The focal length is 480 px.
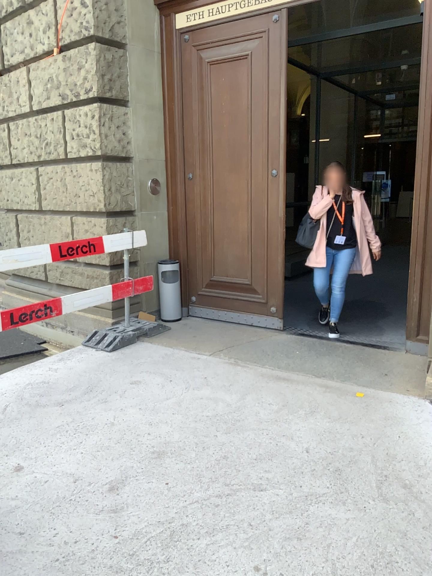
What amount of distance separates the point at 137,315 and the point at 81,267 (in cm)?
72

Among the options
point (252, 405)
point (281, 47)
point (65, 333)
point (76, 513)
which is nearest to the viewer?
point (76, 513)

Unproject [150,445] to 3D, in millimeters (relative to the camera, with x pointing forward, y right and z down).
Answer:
(2693, -372, 895)

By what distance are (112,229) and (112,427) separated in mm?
2255

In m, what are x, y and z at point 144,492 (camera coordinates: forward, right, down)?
(2.31, -0.35, 1.00)

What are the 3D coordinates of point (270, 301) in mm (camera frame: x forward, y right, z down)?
(4605, 510, 146)

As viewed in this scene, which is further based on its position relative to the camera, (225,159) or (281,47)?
(225,159)

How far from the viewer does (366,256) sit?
445 cm

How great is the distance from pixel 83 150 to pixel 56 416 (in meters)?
2.59

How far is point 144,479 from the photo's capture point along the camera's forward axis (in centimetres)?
241

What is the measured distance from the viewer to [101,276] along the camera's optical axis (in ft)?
15.5

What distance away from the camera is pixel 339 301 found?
15.3 feet

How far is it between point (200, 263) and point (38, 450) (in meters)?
2.71

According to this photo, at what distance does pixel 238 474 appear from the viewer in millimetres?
2422

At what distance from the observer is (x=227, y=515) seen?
7.03 ft

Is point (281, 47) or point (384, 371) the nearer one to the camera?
point (384, 371)

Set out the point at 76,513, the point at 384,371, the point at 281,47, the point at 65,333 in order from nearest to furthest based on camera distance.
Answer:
the point at 76,513, the point at 384,371, the point at 281,47, the point at 65,333

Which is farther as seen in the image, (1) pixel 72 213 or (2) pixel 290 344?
(1) pixel 72 213

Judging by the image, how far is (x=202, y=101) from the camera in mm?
4625

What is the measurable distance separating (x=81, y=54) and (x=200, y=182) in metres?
1.58

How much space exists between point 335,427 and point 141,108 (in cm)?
358

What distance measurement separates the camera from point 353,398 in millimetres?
3141

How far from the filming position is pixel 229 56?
4375 millimetres
